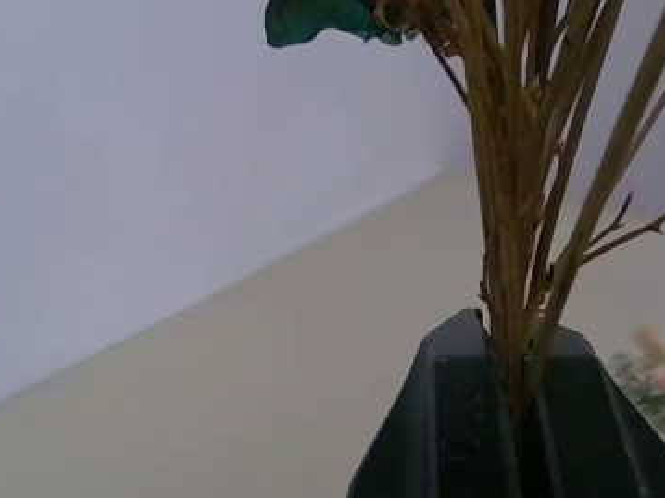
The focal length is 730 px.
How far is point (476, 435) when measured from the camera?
67 mm

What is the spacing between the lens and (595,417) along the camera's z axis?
0.068 m

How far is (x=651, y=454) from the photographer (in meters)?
0.065

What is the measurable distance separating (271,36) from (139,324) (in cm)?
58.1

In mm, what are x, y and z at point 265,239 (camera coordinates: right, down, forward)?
(-65, -9, 749)

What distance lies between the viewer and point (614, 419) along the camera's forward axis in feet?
0.224

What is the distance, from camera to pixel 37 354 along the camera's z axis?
23.64 inches

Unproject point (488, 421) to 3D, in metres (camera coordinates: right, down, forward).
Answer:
(0.015, 0.017, 0.069)

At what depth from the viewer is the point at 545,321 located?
77mm

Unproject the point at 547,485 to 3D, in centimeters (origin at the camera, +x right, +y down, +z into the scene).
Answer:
(2.0, 2.2, 6.4)

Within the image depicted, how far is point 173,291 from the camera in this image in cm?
68.2

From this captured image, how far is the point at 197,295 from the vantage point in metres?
0.703

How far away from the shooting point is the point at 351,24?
0.345ft
